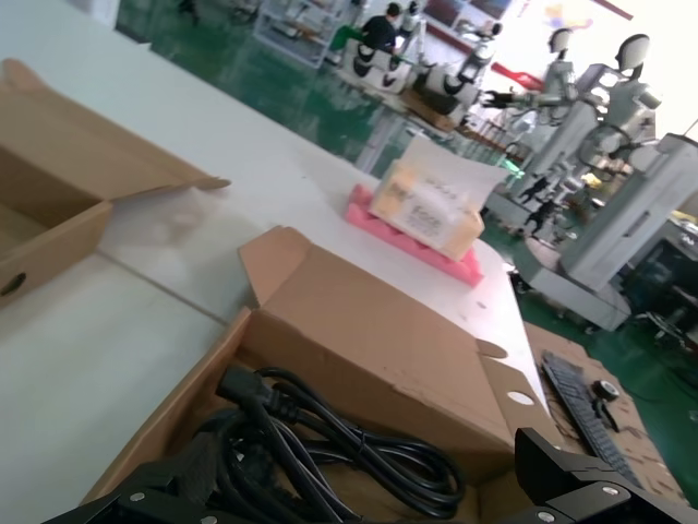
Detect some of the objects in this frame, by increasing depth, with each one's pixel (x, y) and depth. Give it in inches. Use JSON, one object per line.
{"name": "black power cable", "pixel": [274, 448], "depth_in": 8.7}
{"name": "brown cardboard box", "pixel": [382, 358], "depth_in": 13.8}
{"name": "brown cardboard box", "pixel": [63, 165], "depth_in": 14.2}
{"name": "pink plastic tray", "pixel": [467, 270], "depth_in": 25.4}
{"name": "brown cardboard box", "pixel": [633, 440], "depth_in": 50.8}
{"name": "black keyboard", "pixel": [567, 380], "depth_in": 53.5}
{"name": "humanoid robot", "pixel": [450, 95], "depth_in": 71.2}
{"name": "brown cardboard box", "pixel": [409, 96], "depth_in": 74.7}
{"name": "humanoid robot", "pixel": [612, 109], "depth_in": 86.8}
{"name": "humanoid robot", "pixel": [552, 104], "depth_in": 116.6}
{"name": "humanoid robot", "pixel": [412, 21], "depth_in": 226.1}

